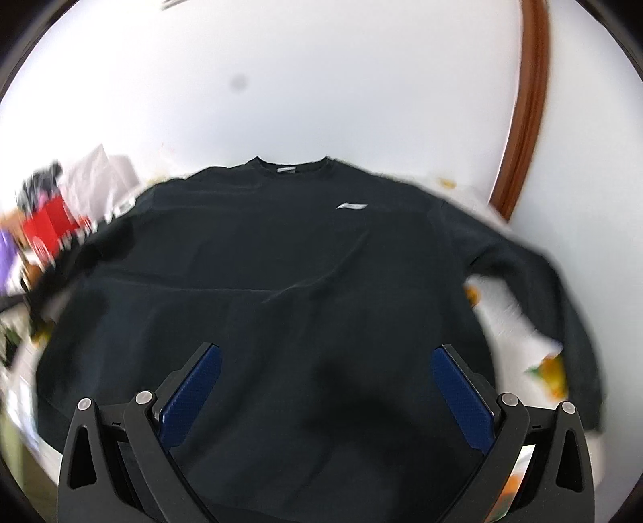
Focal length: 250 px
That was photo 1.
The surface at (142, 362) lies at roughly 18.8 centimetres from the camera.
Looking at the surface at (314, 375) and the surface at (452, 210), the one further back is the surface at (452, 210).
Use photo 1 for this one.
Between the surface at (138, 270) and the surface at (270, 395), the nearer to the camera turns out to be the surface at (270, 395).
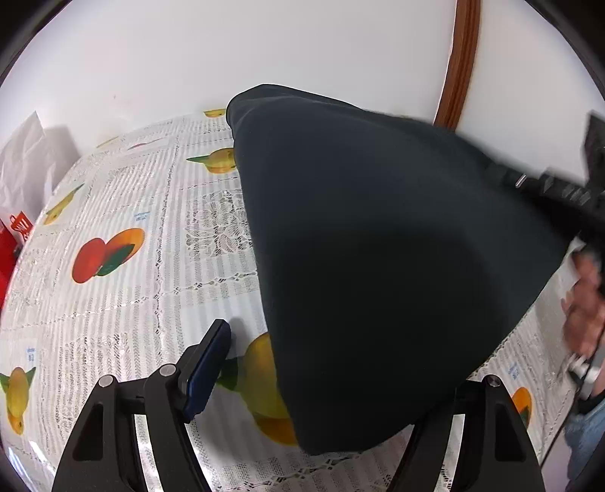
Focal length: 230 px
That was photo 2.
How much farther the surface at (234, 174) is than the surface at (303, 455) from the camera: 15.1 centimetres.
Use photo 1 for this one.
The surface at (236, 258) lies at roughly 31.1 centimetres from the camera.
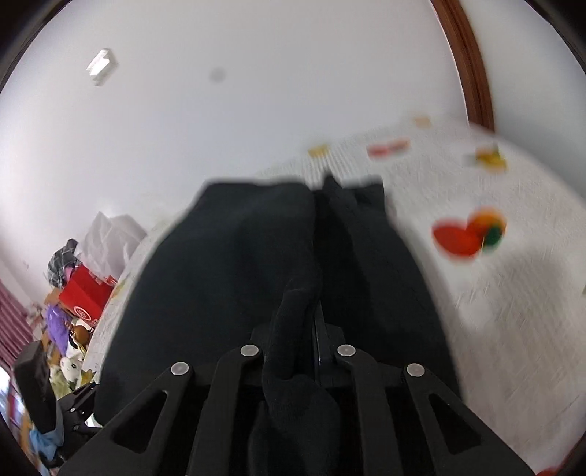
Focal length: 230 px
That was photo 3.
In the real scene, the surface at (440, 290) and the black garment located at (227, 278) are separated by 17.2 centimetres, point to point.
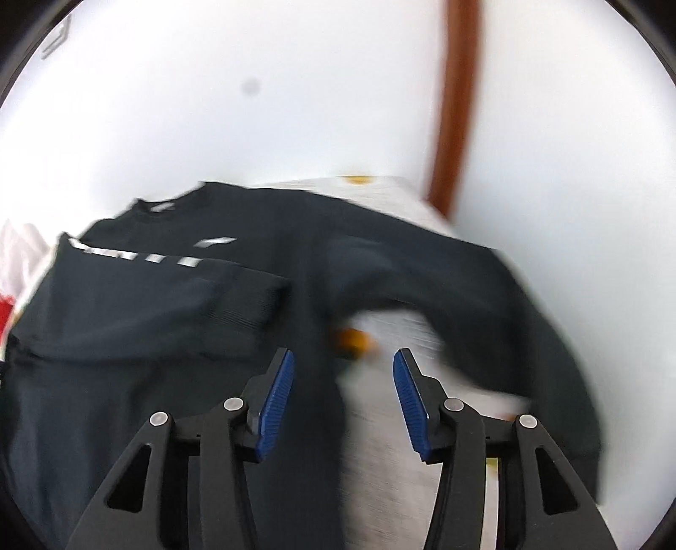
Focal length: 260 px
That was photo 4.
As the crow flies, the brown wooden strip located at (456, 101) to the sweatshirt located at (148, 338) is 59.7 centimetres.
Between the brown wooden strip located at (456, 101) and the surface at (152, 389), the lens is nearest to the surface at (152, 389).
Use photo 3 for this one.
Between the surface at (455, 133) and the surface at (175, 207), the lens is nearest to the surface at (455, 133).
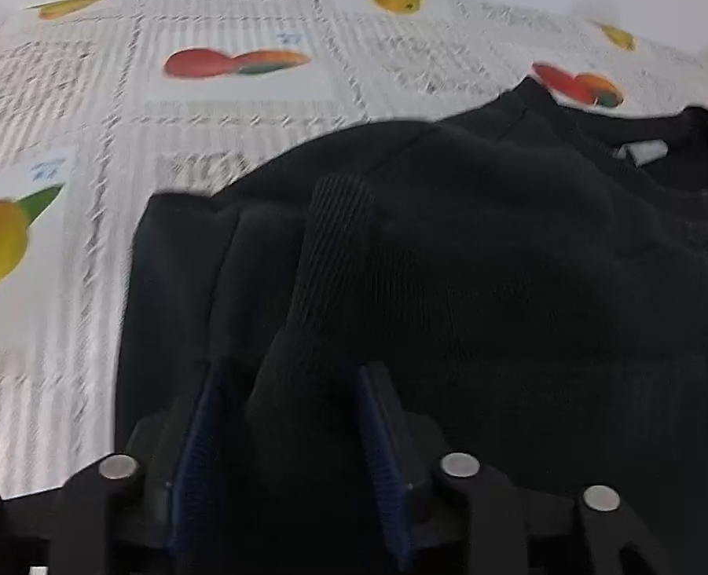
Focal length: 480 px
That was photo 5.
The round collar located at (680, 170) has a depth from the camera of 26.7 centimetres.
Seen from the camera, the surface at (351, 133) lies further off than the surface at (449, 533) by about 12.7 centimetres.
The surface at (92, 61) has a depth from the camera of 23.6 centimetres.
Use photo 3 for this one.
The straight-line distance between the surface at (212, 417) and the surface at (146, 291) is 19.1 centimetres.
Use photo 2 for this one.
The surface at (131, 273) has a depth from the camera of 14.8 centimetres.
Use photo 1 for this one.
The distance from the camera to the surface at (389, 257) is 31.5 centimetres.
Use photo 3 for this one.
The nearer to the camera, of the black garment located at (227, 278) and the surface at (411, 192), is the black garment located at (227, 278).
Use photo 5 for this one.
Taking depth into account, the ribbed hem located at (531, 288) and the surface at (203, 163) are 14.9 centimetres apart.
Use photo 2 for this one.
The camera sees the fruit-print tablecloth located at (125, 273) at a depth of 14.8 centimetres.
